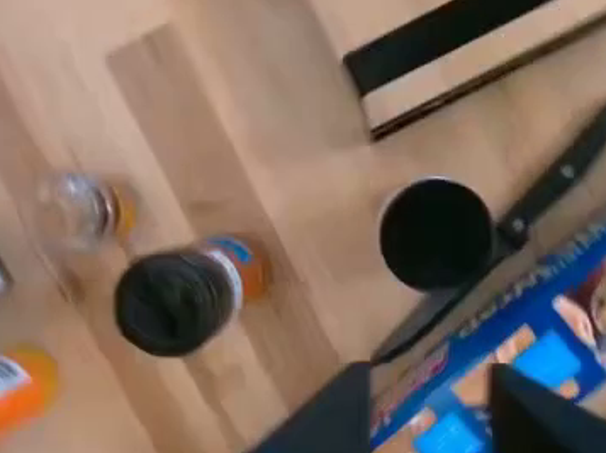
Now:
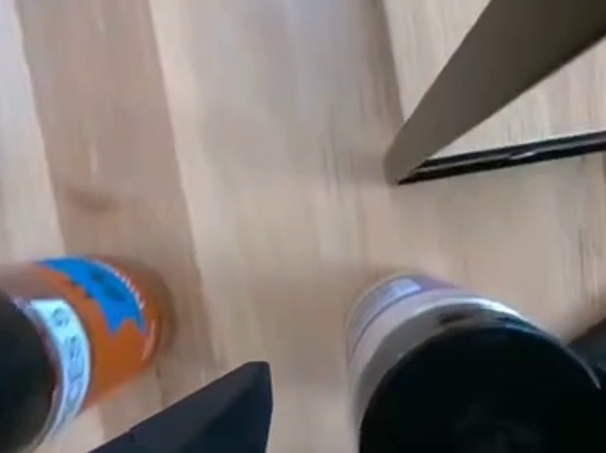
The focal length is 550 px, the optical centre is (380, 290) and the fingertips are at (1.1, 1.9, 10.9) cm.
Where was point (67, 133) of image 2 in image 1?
[178, 174]
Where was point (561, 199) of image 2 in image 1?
[481, 118]
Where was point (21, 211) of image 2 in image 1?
[166, 223]
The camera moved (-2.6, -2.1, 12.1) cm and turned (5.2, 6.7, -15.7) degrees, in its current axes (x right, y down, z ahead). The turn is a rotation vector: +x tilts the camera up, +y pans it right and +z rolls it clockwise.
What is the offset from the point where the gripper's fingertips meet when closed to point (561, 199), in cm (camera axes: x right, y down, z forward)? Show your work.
Match in image 1: (481, 118)
Lens distortion: small
Corrected for the turn = (481, 118) rotated by (-5.2, -6.7, 15.7) degrees = (449, 197)
Parallax in x = 449 - 561 = -112 px
Pixels from centre = 449 - 380 = 69 px
Depth = (focal length · move right - pixels from centre · move ahead) / parallax = (550 · (-2.6) - 69 · 12.1) / (-112) = (-1430 - 834.9) / (-112) = -2264.9 / (-112) = 20.2 cm
Right of the camera = (x - centre x) · depth / focal length = (561 - 380) · 20.2 / 550 = 6.6 cm
Down from the camera = (y - centre y) · depth / focal length = (199 - 290) · 20.2 / 550 = -3.3 cm
From the fingertips = (right, down, depth) - fingertips = (6.6, -3.3, 20.2) - (1.1, 1.9, 10.9) = (5.5, -5.2, 9.3) cm
Between the fingers? no
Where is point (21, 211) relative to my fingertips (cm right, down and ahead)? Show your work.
Match in image 1: (166, 223)
Lens distortion: small
Corrected for the turn = (166, 223) rotated by (-5.2, -6.7, 15.7) degrees = (113, 204)
Parallax in x = 113 - 21 = 92 px
Pixels from centre = 113 - 380 = -267 px
Depth = (focal length · move right - pixels from centre · move ahead) / parallax = (550 · (-2.6) - (-267) · 12.1) / 92 = (-1430 - (-3230.7)) / 92 = 1800.7 / 92 = 19.6 cm
Right of the camera = (x - centre x) · depth / focal length = (21 - 380) · 19.6 / 550 = -12.8 cm
Down from the camera = (y - centre y) · depth / focal length = (211 - 290) · 19.6 / 550 = -2.8 cm
From the fingertips = (right, down, depth) - fingertips = (-12.8, -2.8, 19.6) - (1.1, 1.9, 10.9) = (-13.9, -4.7, 8.7) cm
Between the fingers? no
